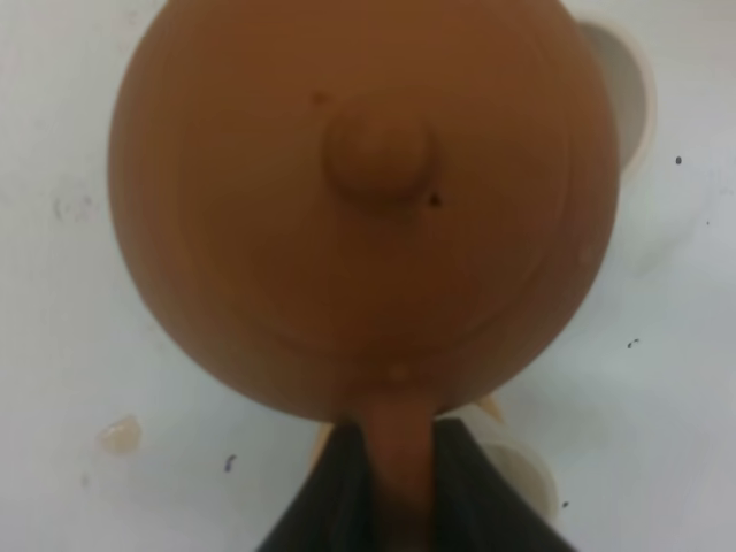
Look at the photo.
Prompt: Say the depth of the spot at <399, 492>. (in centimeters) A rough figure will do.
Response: around 10 cm

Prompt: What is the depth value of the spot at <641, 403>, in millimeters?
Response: around 284 mm

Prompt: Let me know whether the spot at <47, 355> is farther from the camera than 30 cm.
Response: nope

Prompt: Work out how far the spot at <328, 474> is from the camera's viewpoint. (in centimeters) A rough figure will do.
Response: around 10 cm

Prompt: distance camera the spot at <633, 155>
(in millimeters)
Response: around 259 mm

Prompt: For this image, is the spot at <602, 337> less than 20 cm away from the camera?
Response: nope

